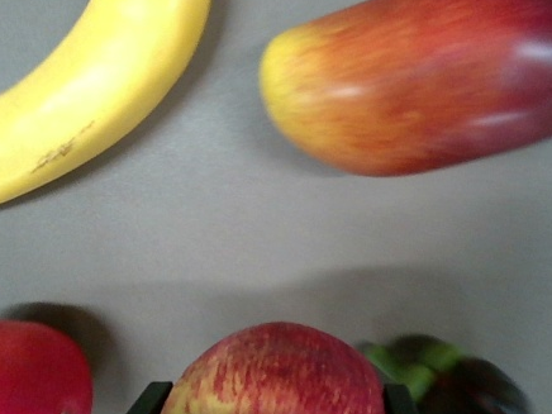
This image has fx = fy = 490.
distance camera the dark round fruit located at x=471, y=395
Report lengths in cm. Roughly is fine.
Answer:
18 cm.
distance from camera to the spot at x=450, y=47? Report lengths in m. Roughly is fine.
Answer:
0.15 m.
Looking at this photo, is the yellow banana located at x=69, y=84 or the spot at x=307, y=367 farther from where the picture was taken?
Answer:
The yellow banana located at x=69, y=84.
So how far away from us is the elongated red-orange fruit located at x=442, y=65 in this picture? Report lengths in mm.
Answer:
147 mm.
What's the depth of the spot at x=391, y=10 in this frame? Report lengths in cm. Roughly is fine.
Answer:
16 cm.
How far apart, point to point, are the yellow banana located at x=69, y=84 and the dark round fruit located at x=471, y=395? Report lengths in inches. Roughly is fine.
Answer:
7 in.
